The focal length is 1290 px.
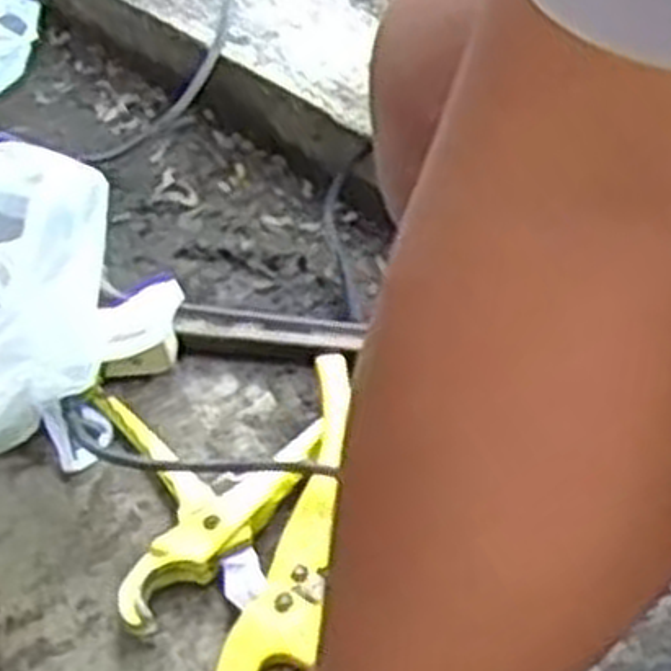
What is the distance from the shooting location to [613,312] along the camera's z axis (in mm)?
298

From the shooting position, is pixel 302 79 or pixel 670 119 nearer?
pixel 670 119

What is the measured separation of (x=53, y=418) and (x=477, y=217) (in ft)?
1.599

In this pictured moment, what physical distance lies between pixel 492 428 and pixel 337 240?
0.565m

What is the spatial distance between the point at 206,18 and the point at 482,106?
0.704 m

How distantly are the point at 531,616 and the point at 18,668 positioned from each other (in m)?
0.402

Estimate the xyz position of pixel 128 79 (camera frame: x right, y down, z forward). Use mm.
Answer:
(-164, -202, 1008)

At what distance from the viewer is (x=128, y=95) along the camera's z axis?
3.281ft

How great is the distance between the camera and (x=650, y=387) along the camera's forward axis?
310 mm

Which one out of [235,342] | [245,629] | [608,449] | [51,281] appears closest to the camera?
[608,449]

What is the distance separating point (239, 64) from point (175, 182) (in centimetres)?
9.8

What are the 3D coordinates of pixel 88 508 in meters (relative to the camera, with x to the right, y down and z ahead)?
(-0.141, 0.099, 0.732)

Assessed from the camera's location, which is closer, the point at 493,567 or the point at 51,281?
the point at 493,567

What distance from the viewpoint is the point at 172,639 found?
665mm

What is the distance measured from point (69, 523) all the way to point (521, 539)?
1.468ft

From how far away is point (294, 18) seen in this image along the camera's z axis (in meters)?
0.954

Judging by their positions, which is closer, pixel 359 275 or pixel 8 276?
pixel 8 276

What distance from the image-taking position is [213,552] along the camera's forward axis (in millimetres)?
684

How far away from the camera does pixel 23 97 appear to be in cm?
100.9

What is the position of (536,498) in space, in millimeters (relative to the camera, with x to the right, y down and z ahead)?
(49, 40, 321)

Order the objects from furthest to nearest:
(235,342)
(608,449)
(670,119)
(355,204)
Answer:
(355,204) > (235,342) > (608,449) > (670,119)

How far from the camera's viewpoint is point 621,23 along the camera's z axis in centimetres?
25.7

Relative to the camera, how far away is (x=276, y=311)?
0.817 m
